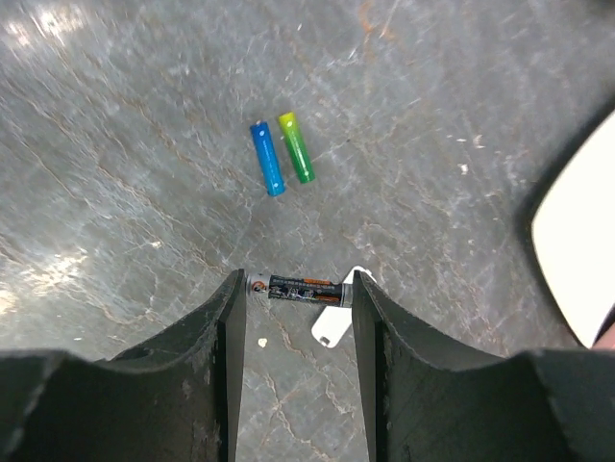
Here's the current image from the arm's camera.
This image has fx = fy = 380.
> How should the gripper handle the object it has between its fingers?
It should hold it by its ends with a gentle, steady grip so that it doesn't slip out or get crushed.
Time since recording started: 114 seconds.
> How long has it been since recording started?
It has been 114 seconds since recording started.
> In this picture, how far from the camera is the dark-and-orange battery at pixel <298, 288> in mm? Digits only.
147
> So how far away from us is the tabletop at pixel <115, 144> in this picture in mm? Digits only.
191
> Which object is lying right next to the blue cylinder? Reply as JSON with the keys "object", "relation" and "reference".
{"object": "green cylinder", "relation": "next to", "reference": "blue cylinder"}
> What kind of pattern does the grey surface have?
It has a stone-like pattern with thin, irregular veins running across it.
